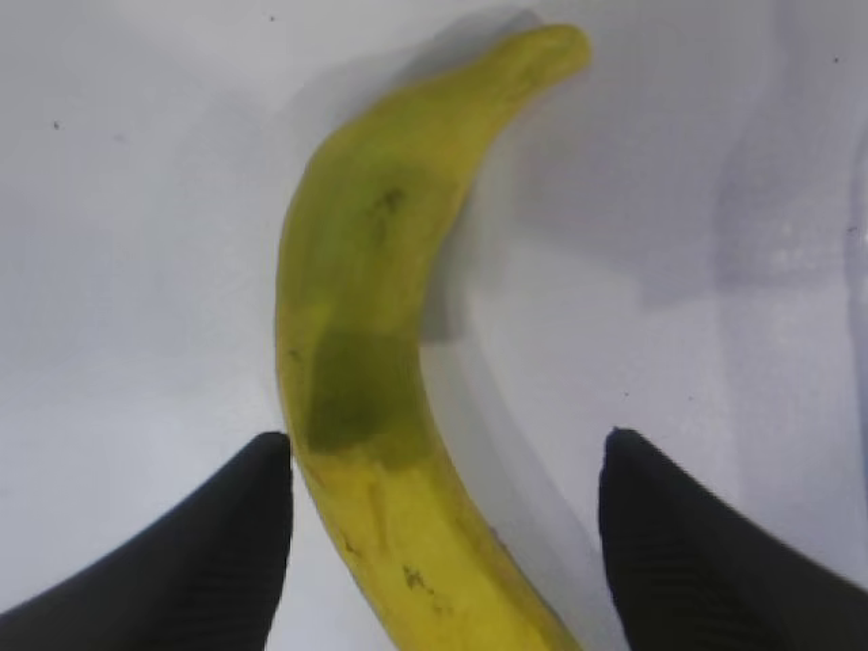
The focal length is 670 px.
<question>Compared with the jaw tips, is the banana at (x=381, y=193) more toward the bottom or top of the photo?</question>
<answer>top</answer>
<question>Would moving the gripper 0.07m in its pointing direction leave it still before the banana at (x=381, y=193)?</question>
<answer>nope</answer>
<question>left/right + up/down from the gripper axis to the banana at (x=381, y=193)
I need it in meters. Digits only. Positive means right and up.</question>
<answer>-0.013, 0.046</answer>
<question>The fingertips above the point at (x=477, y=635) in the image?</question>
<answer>yep</answer>
